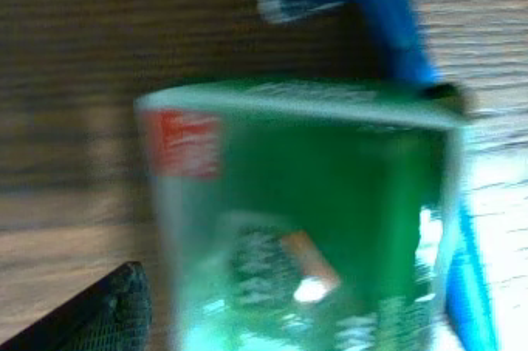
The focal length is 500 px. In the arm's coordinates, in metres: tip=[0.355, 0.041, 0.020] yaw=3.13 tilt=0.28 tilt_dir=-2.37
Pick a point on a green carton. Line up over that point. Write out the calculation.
Green carton: pixel (299, 234)
Spot straight below the gripper: (325, 290)
Gap right in the picture ~ -0.006 m
Gap up in the picture ~ 0.015 m
Picture right, in the arm's axes = (cos(yaw), sin(yaw)) = (cos(3.13), sin(3.13)) = (-1.000, 0.012)
Picture up, in the arm's axes = (-sin(yaw), cos(yaw)) = (-0.012, -1.000)
Move = gap right * picture right + gap up * picture up = -0.006 * (-1.000, 0.012) + 0.015 * (-0.012, -1.000) = (0.006, -0.015) m
Goal = tip + move = (0.355, 0.041) + (0.006, -0.015) = (0.361, 0.026) m
Distance to move = sqrt(0.006**2 + (-0.015)**2) = 0.016 m
Lined up already (within 0.02 m)? 0.016 < 0.02, so yes
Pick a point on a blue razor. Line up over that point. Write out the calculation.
Blue razor: pixel (401, 14)
Spot straight below the gripper: (325, 290)
Gap right in the picture ~ 0.019 m
Gap up in the picture ~ 0.050 m
Picture right, in the arm's axes = (cos(yaw), sin(yaw)) = (cos(3.13), sin(3.13)) = (-1.000, 0.012)
Picture up, in the arm's axes = (-sin(yaw), cos(yaw)) = (-0.012, -1.000)
Move = gap right * picture right + gap up * picture up = 0.019 * (-1.000, 0.012) + 0.050 * (-0.012, -1.000) = (-0.020, -0.050) m
Goal = tip + move = (0.355, 0.041) + (-0.020, -0.050) = (0.335, -0.009) m
Distance to move = sqrt((-0.020)**2 + (-0.050)**2) = 0.054 m
Lined up already (within 0.02 m)? 0.054 >= 0.02, so no
